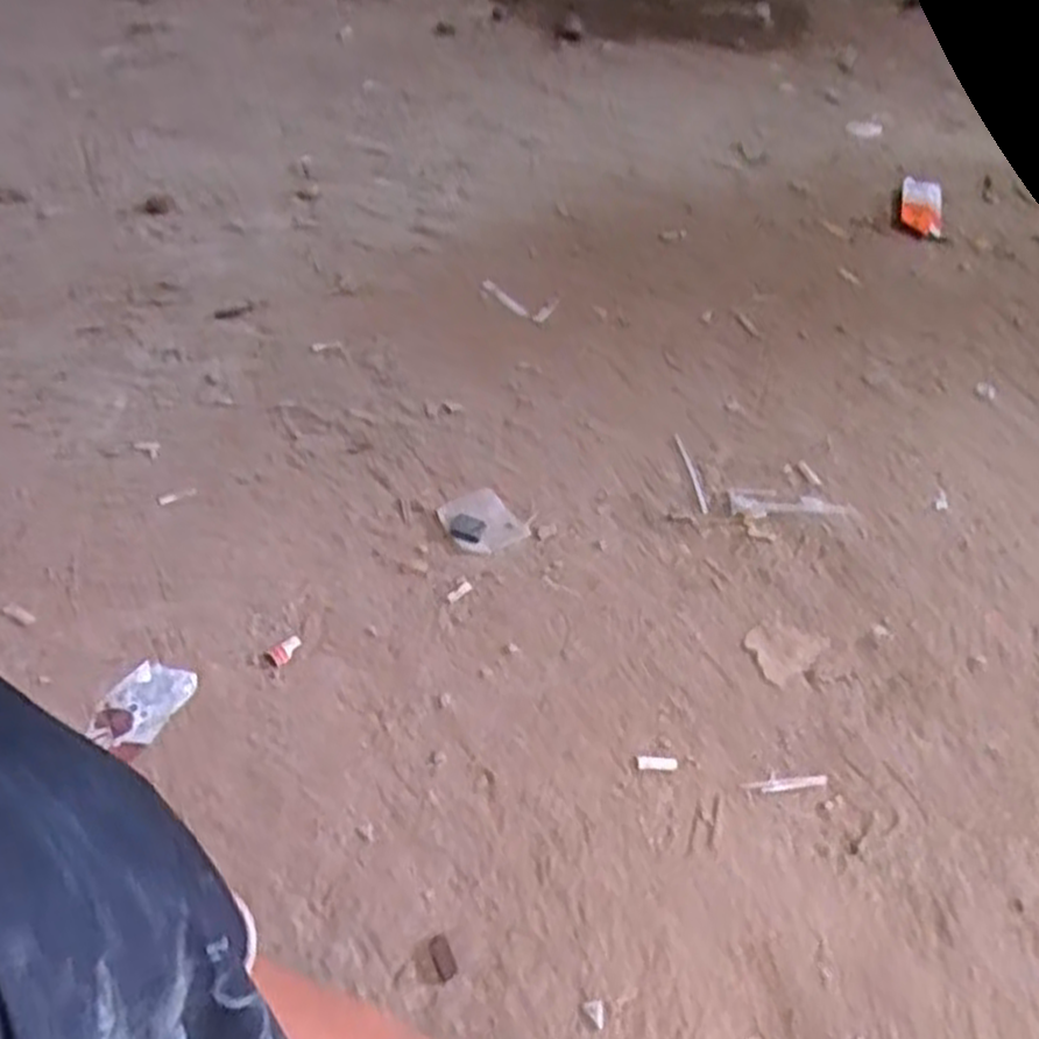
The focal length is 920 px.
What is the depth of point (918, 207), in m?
1.167
